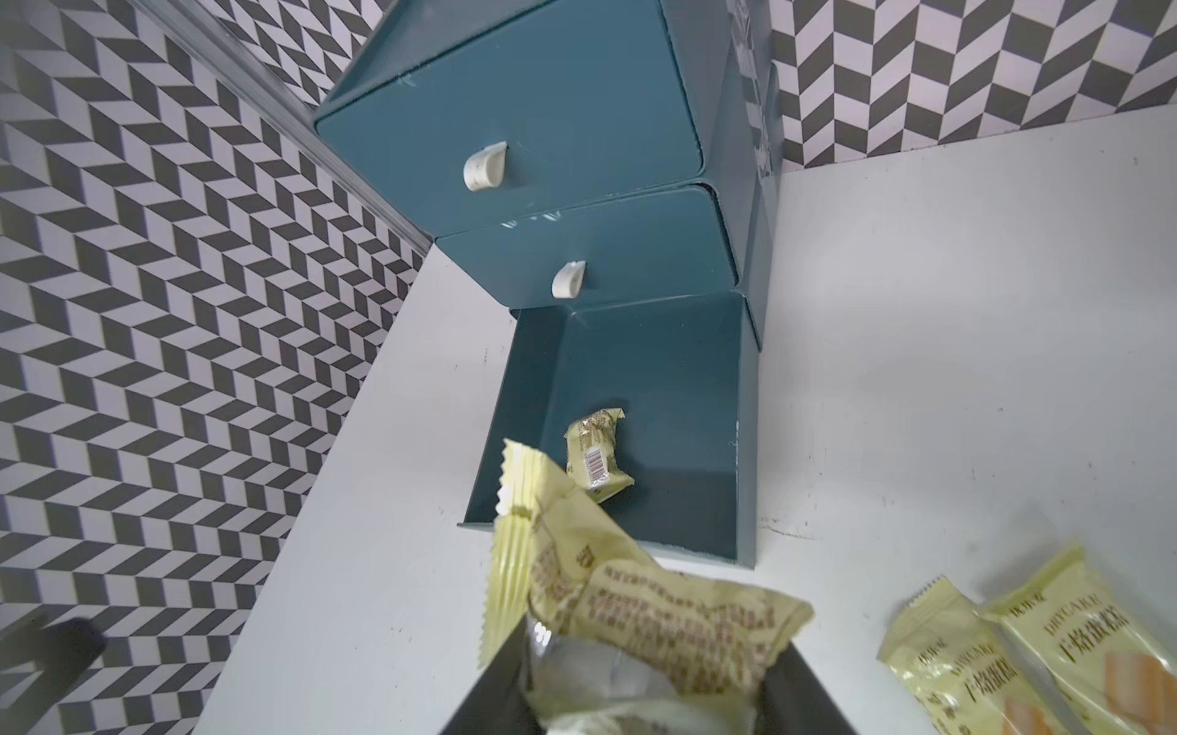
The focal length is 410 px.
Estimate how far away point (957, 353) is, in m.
0.264
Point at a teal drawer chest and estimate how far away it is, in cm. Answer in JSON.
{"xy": [561, 131], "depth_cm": 17.3}
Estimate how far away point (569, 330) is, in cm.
38.3
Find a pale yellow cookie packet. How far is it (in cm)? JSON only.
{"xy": [590, 437], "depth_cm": 30.6}
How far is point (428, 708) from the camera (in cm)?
31.8
